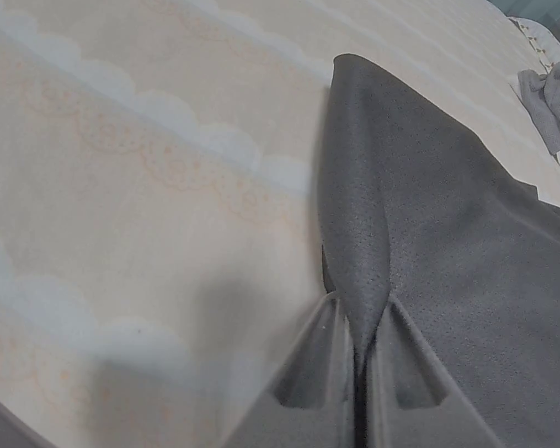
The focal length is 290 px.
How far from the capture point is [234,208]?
10.5 centimetres

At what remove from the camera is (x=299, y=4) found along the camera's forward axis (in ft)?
0.537

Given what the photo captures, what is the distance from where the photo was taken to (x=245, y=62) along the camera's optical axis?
129 millimetres

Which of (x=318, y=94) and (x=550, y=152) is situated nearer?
(x=318, y=94)

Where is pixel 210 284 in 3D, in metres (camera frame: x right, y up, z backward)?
(-0.022, -0.019, -0.094)

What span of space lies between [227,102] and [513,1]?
1769 mm

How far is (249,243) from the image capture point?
103 millimetres

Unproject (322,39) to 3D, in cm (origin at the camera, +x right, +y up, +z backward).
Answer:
(2.3, 11.7, -15.8)

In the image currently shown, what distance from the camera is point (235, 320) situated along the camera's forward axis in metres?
0.093

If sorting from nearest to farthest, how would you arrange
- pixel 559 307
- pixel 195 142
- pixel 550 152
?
pixel 195 142 → pixel 559 307 → pixel 550 152

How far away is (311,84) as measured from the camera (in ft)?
0.461

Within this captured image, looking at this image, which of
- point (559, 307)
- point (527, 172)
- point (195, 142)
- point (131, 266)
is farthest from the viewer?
point (527, 172)

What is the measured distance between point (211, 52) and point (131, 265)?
0.100 m

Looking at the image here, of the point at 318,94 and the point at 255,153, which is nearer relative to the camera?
the point at 255,153

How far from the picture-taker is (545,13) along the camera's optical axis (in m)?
0.816

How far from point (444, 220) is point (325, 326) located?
0.090m

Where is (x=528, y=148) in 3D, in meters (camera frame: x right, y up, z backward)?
(0.273, 0.071, -0.234)

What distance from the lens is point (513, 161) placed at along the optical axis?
8.00 inches

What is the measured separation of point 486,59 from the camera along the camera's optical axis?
11.78 inches

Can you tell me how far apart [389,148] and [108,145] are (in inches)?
4.73

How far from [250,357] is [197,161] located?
6.8 centimetres

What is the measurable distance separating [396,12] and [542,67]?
79.6 cm
